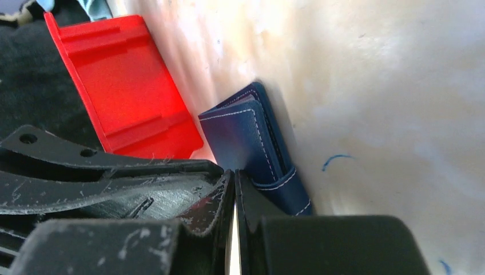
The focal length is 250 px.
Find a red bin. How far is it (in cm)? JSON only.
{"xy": [132, 91], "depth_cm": 21.8}
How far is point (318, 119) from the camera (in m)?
0.097
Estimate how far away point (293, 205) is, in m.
0.120
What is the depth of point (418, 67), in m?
0.061
